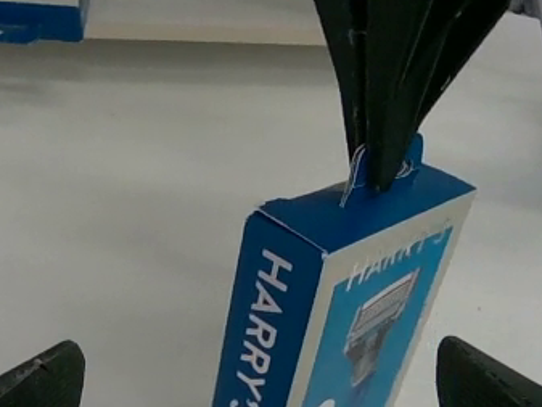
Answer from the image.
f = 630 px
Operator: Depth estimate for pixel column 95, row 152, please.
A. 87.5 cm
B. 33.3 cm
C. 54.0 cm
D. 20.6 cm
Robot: C. 54.0 cm
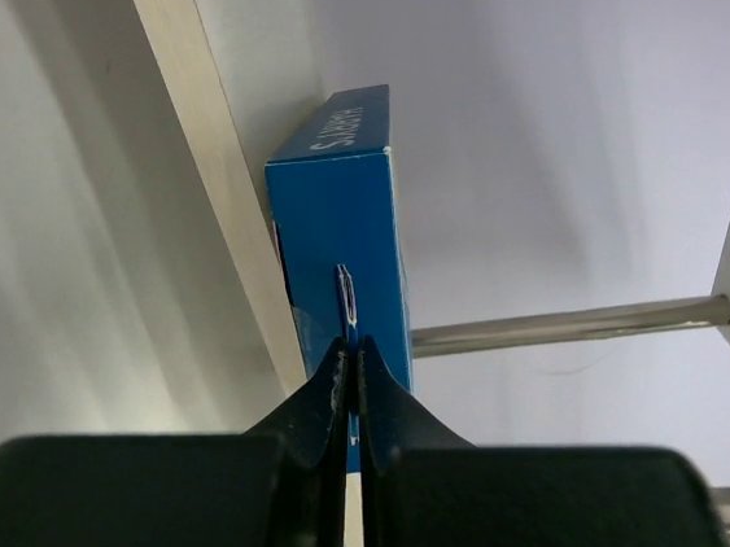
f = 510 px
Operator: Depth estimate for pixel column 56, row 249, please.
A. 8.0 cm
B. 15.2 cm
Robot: B. 15.2 cm
